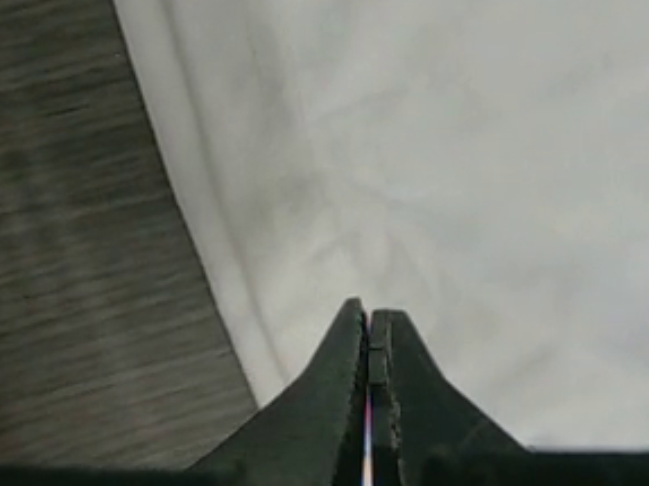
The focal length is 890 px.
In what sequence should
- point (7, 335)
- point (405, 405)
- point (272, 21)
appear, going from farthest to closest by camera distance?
point (7, 335), point (272, 21), point (405, 405)

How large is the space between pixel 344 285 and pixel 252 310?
19 millimetres

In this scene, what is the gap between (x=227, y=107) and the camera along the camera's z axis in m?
0.16

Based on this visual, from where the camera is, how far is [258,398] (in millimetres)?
192

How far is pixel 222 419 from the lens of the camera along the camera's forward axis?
195 mm

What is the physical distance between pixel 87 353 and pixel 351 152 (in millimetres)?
67

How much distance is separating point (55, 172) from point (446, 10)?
0.256 ft

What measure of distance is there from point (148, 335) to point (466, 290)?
6.6 cm

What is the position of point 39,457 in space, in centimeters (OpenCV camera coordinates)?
(-5.9, 4.5, 19.2)

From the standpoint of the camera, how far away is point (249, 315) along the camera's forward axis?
0.597 ft

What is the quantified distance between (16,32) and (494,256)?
0.330 ft

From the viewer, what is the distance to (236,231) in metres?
0.17

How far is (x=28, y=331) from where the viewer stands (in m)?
0.18

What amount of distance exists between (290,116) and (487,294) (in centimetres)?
5.8

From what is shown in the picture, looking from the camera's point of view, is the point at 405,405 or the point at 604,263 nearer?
the point at 405,405

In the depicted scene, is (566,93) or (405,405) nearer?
(405,405)

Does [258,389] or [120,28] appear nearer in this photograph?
[120,28]

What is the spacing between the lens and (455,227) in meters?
0.18

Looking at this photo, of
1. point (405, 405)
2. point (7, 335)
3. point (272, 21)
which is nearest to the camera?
point (405, 405)

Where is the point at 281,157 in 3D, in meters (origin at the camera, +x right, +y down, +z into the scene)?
(-0.008, -0.016, 0.169)

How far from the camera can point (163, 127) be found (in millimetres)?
165

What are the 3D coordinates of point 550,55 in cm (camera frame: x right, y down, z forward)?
(4.4, -3.6, 16.7)

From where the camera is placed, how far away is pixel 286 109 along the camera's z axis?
16.5cm
